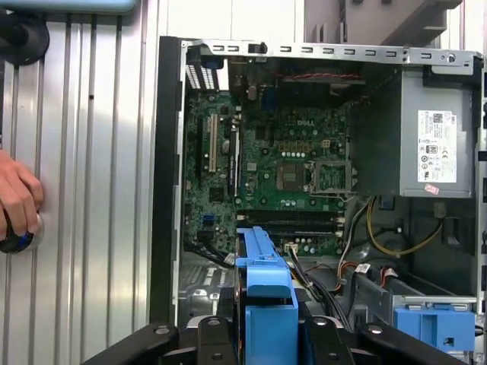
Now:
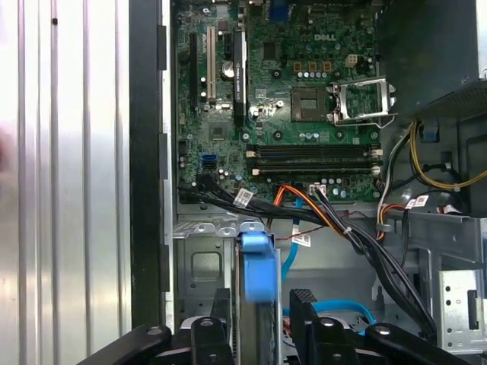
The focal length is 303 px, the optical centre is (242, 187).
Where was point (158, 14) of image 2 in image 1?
[174, 147]
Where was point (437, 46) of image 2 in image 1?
[381, 156]
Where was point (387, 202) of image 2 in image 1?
[346, 259]
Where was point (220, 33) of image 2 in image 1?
[221, 118]
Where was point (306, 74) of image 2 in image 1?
[288, 154]
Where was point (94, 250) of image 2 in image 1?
[115, 282]
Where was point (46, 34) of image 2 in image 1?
[84, 106]
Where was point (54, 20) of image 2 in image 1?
[91, 96]
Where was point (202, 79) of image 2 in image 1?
[206, 155]
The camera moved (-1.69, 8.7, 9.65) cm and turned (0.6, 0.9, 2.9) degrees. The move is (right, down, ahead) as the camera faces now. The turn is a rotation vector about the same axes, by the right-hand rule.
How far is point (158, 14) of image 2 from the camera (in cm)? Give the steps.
Same point in image 1: (174, 147)
Lens distortion: small
With the camera's turn undone = (174, 147) rotated by (-0.6, -0.9, -2.9) degrees = (167, 154)
Parallax in y = 154 - 14 = 140 px
Pixels from centre = 154 - 187 = -33 px
Depth = (focal length × move down - pixels from centre × move ahead) / parallax = (303 × 8.7 - (-33) × 9.65) / 140 = (2636.1 - (-318.45)) / 140 = 2954.55 / 140 = 21.1 cm
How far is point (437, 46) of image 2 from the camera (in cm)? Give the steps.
Same point in image 1: (381, 156)
Lens distortion: small
With the camera's turn undone = (381, 156) rotated by (-0.6, -0.9, -2.9) degrees = (373, 153)
Parallax in y = 153 - 46 = 107 px
Pixels from centre = 153 - 187 = -34 px
Depth = (focal length × move down - pixels from centre × move ahead) / parallax = (303 × 8.7 - (-34) × 9.65) / 107 = (2636.1 - (-328.1)) / 107 = 2964.2 / 107 = 27.7 cm
